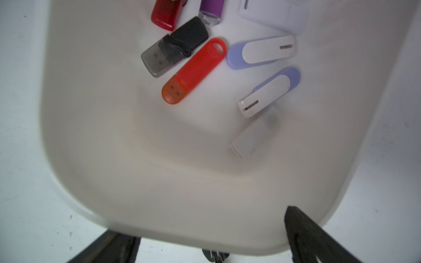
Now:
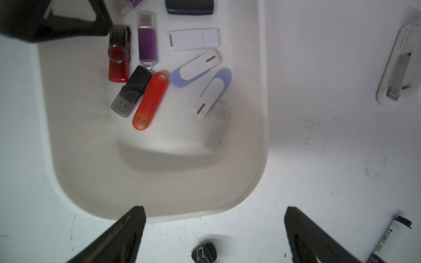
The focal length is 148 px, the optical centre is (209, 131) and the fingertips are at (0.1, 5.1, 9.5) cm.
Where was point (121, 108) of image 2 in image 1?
[154, 63]
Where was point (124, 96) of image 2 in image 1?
[163, 49]
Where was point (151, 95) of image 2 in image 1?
[198, 64]
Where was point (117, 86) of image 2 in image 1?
[158, 31]
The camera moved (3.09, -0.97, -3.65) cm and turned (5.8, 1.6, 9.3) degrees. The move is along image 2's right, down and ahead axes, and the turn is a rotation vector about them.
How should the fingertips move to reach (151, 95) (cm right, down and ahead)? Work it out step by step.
Same point in image 1: (198, 64)
Lens distortion: small, but non-square pixels can throw off triangulation
Depth ≈ 16.3 cm
Right of the camera ≈ -6.4 cm
Down from the camera ≈ -3.7 cm
From the fingertips = (right, down, depth) − fingertips = (-6.4, -3.7, 16.3) − (0.1, 5.1, 9.5) = (-6.5, -8.8, 6.8) cm
If I closed now, would that point be between the fingertips? no
